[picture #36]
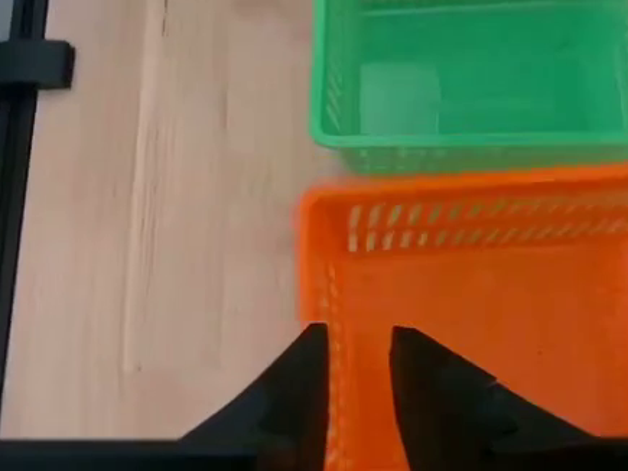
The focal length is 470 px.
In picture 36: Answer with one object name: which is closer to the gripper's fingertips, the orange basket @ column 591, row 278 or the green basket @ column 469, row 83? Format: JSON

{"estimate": "orange basket"}

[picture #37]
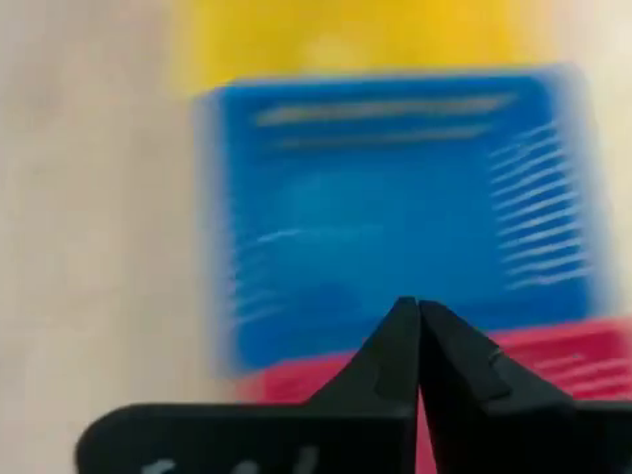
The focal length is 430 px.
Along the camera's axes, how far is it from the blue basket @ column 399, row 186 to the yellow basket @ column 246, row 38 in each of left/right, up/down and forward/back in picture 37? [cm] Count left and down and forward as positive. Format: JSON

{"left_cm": 8.3, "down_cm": -8.1, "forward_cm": 0.5}

